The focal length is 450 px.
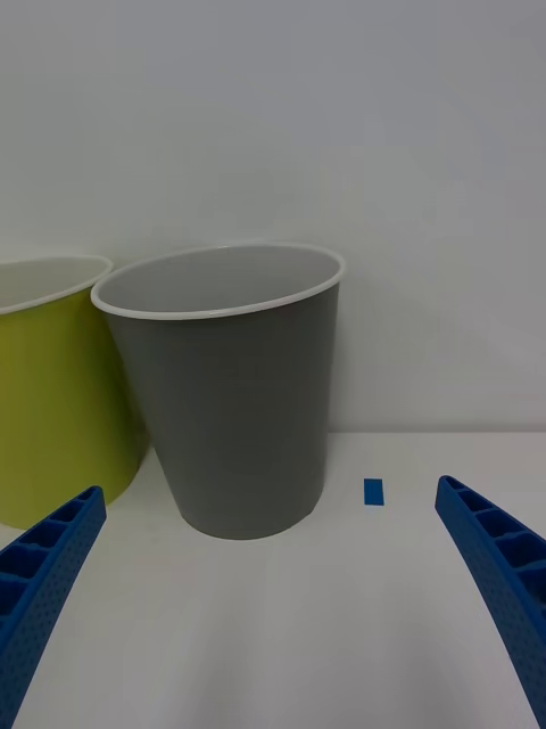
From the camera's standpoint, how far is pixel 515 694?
0.282 m

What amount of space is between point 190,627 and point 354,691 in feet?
0.415

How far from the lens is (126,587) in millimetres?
373

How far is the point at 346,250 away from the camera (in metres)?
0.458

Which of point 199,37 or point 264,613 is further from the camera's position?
point 199,37

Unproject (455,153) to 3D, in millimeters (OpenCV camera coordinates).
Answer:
(171, -195, 404)

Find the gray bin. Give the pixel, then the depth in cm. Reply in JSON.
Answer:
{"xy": [245, 420], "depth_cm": 34.1}

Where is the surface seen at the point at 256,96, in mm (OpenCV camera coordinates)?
(-11, -248, 404)

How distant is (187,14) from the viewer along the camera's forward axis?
0.384 meters

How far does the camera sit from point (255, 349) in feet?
1.001

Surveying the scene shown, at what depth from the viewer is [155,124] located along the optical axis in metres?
0.426

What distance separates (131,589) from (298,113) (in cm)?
44.3

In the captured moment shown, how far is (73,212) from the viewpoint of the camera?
47.5 cm

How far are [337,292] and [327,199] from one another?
0.141m

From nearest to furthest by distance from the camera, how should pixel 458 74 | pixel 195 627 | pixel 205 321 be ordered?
pixel 205 321 < pixel 195 627 < pixel 458 74

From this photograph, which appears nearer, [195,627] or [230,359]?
[230,359]

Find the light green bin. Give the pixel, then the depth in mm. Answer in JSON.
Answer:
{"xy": [56, 399], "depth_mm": 382}

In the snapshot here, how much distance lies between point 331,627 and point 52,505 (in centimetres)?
28.0

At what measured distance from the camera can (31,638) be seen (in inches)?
3.61
